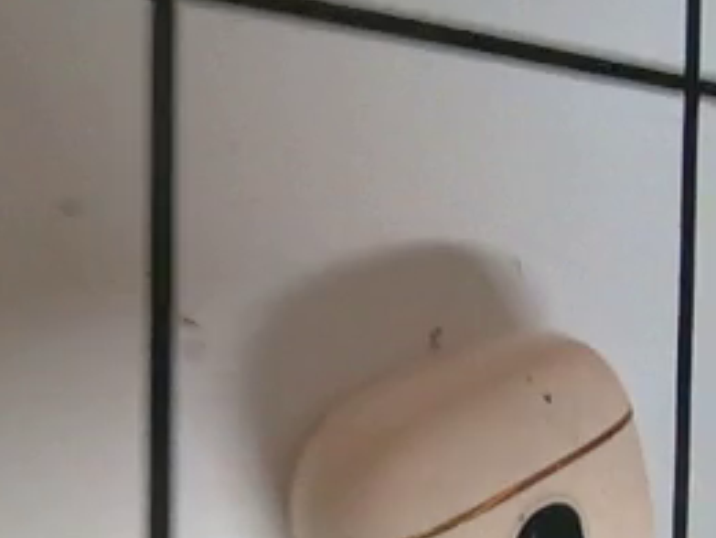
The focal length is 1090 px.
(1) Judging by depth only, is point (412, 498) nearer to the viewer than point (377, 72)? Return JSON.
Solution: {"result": true}
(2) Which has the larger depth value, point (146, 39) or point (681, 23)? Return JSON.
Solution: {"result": "point (681, 23)"}
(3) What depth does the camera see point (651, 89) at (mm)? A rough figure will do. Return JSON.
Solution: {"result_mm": 190}
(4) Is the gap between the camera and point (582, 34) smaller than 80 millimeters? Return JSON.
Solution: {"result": false}
